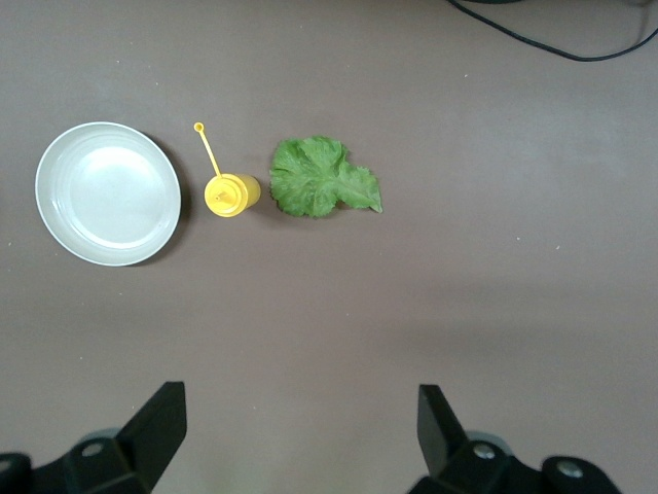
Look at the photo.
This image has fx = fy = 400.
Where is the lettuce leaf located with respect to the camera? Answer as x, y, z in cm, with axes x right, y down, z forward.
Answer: -1.5, -9.9, 56.6
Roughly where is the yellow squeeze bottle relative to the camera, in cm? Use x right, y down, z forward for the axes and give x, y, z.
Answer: -10.7, -5.9, 42.8
